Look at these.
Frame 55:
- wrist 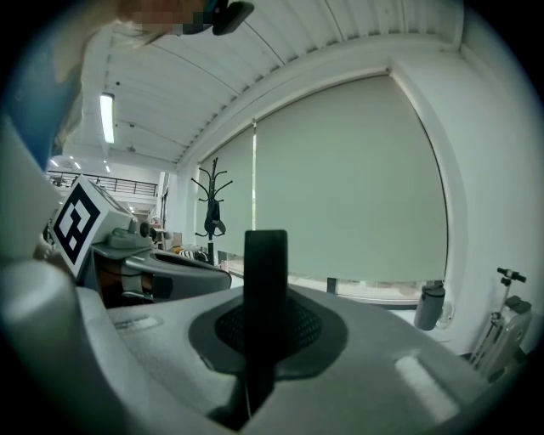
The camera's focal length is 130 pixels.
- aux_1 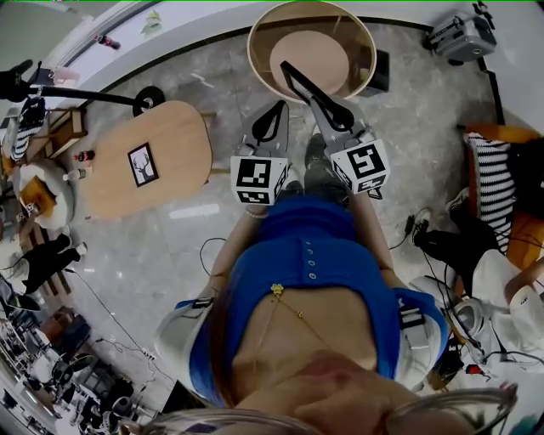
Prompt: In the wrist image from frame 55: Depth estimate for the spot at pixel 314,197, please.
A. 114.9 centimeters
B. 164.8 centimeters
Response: A

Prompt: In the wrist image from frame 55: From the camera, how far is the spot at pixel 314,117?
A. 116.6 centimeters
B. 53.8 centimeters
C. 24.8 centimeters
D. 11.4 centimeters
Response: A

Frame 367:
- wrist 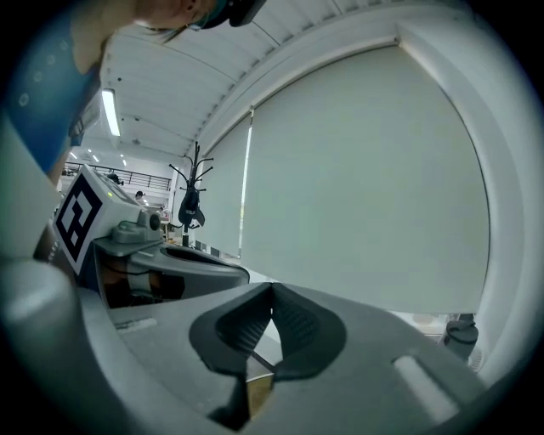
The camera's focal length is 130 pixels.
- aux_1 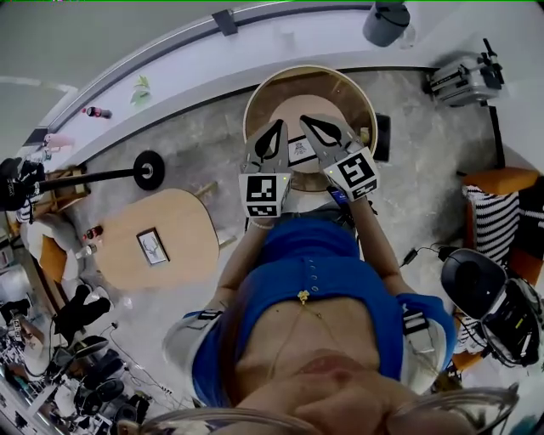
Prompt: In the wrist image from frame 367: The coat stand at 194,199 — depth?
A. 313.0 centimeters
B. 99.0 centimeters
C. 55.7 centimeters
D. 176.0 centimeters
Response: B

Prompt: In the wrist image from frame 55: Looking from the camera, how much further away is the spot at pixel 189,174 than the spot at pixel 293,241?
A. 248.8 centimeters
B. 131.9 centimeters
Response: B

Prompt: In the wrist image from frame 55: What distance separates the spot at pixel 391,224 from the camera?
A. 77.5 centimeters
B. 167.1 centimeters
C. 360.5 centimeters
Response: A

